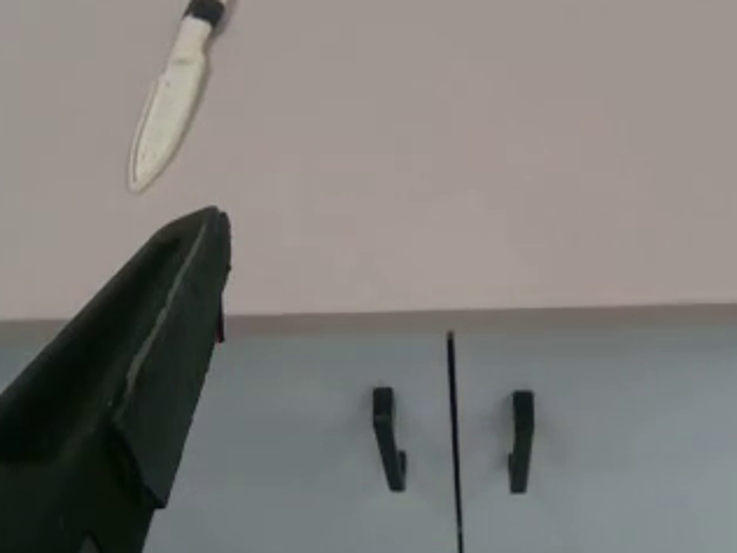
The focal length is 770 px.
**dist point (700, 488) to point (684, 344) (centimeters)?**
20.1 centimeters

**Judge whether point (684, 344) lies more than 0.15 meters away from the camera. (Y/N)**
Y

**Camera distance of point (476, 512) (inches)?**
22.6 inches

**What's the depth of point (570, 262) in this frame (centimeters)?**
36.5 centimeters

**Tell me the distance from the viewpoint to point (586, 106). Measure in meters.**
0.436 meters

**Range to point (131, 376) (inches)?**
3.7 inches

